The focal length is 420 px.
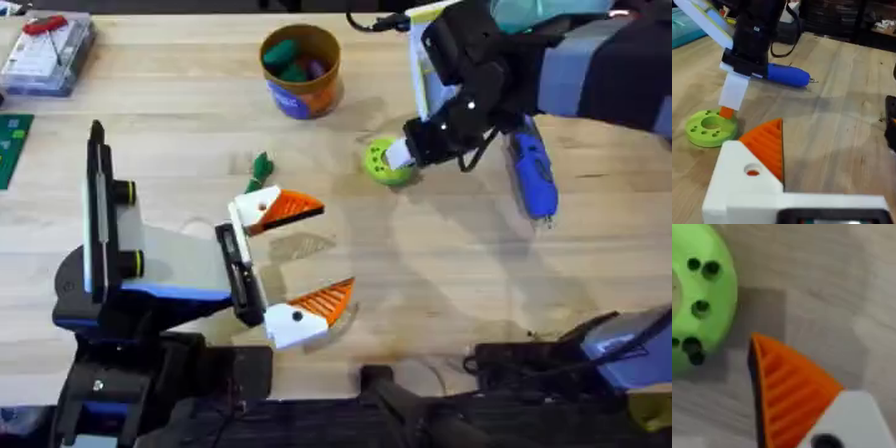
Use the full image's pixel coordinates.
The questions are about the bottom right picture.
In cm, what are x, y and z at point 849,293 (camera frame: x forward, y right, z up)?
(23.1, 3.3, 2.2)

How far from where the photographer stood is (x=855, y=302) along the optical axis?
0.23m

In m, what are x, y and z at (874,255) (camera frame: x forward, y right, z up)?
(0.226, 0.044, 0.040)

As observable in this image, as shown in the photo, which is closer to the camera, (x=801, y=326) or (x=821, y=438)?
(x=821, y=438)

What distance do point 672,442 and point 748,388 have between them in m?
0.06

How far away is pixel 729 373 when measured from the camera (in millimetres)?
236

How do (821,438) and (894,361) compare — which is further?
(894,361)

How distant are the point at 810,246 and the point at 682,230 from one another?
0.07 meters

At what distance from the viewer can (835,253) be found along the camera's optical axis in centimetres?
22.2

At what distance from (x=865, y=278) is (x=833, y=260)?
0.064 feet

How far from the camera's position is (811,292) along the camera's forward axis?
227mm

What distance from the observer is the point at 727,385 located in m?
0.24

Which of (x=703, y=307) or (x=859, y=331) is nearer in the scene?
(x=703, y=307)

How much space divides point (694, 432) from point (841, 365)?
3.66 inches

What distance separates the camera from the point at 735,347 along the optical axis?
0.758ft

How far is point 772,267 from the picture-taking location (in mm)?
219

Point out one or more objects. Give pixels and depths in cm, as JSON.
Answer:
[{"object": "small dark screw", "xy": [692, 348], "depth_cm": 20.5}]

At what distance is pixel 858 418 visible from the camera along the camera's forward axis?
0.14 metres
